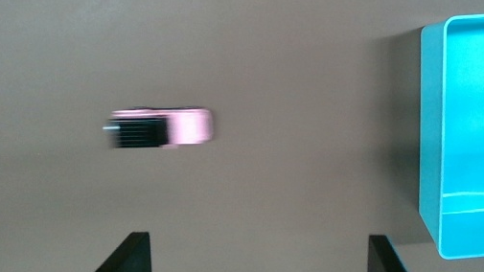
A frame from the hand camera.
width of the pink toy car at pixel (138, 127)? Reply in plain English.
Something like 2.2 inches.
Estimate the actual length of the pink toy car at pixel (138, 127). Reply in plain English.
6.4 inches end to end.
